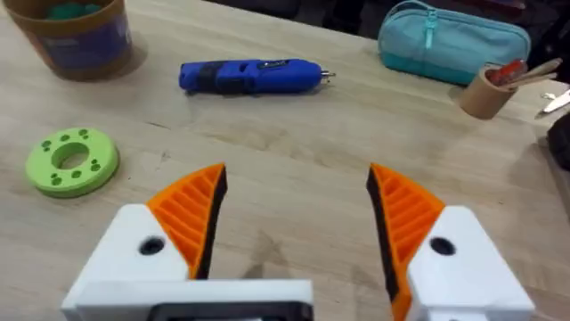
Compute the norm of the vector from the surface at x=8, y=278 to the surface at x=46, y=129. 0.164 m
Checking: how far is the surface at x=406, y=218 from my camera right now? 0.110 m
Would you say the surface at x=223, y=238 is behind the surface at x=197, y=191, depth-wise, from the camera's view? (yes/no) yes
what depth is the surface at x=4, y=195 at 0.337 m
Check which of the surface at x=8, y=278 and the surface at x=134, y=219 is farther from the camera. the surface at x=8, y=278
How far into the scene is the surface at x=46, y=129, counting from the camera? 0.375 m
